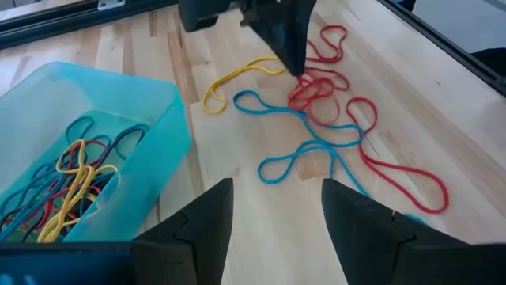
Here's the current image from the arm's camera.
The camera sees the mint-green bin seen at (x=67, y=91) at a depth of 303 mm.
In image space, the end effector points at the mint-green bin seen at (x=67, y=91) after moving up.
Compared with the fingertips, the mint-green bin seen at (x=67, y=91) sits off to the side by 235 mm left.
